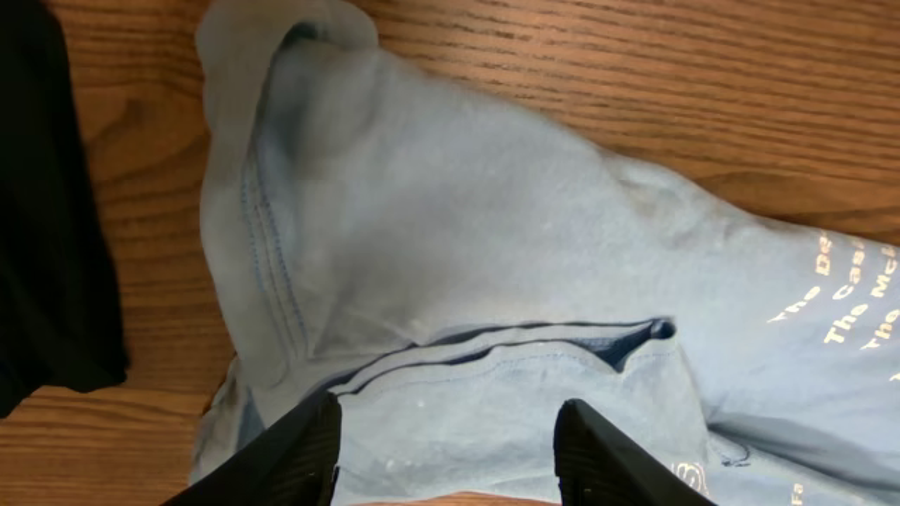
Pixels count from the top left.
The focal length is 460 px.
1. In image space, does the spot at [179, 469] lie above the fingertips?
no
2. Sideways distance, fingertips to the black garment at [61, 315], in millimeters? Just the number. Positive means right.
-133
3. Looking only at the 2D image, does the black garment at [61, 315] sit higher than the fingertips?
yes
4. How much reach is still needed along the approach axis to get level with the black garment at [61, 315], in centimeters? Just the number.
5.9
